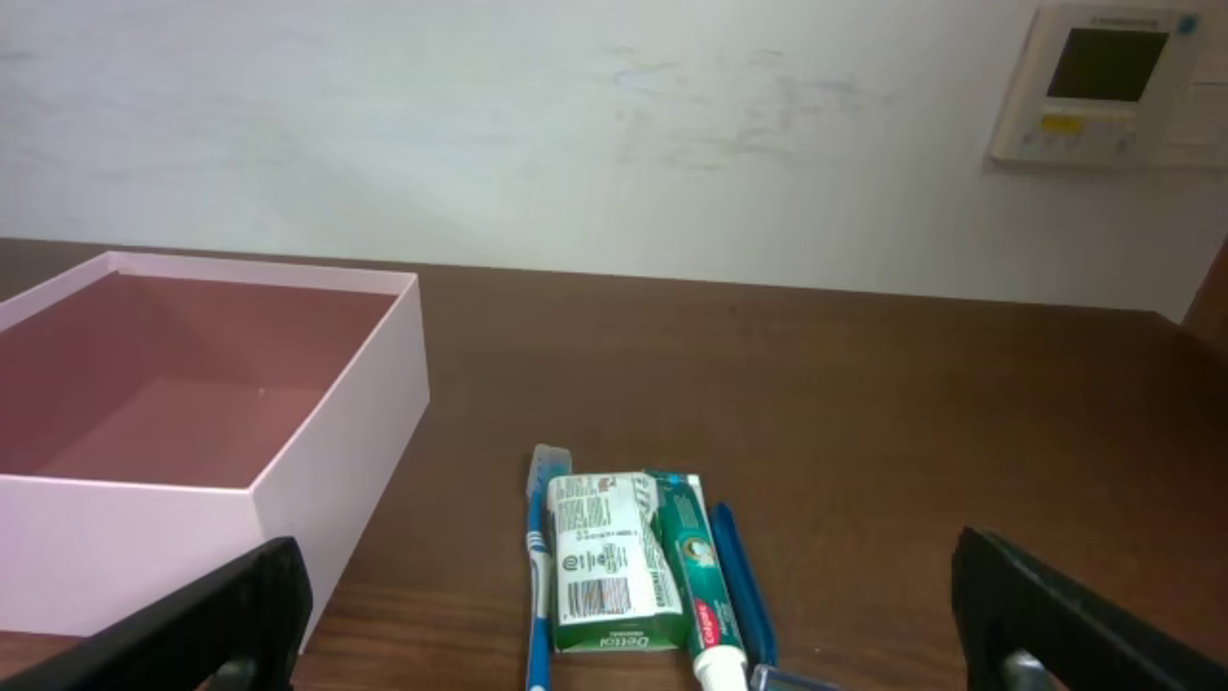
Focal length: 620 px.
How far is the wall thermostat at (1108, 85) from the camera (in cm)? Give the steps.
True size: about 15.0 cm
Endpoints: (1013, 81), (1185, 89)
Apparent size = sqrt((1185 - 1013)^2 + (89 - 81)^2) = 172 px
Distance from the camera = focal length * true size / apparent size = 620 * 15.0 / 172 = 54.1 cm
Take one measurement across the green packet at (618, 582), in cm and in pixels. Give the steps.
True size: about 8.4 cm
Endpoints: (615, 473), (621, 649)
Apparent size = sqrt((621 - 615)^2 + (649 - 473)^2) = 176 px
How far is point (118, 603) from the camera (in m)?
0.249
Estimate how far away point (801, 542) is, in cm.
32.9
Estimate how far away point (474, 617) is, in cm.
27.8
